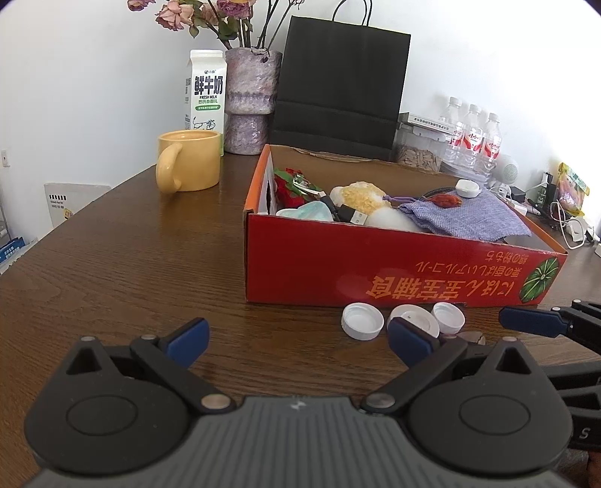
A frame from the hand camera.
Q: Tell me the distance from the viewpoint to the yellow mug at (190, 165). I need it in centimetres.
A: 35.2
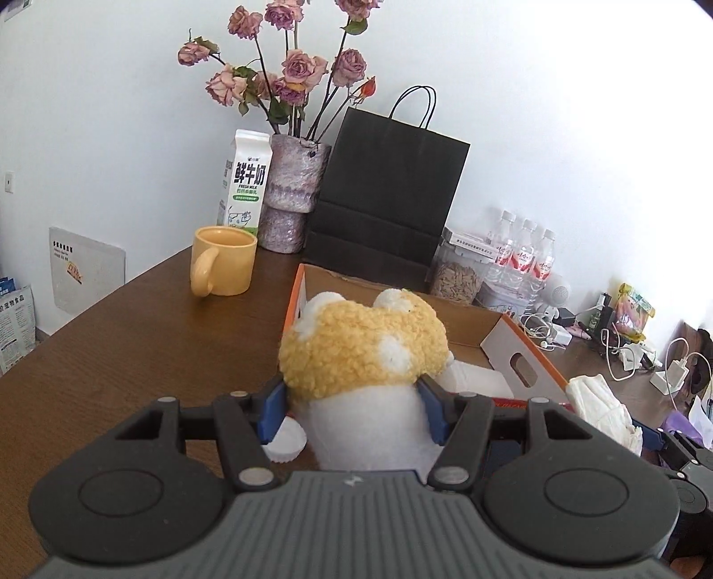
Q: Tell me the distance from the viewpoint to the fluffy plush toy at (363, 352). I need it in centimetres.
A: 12.3
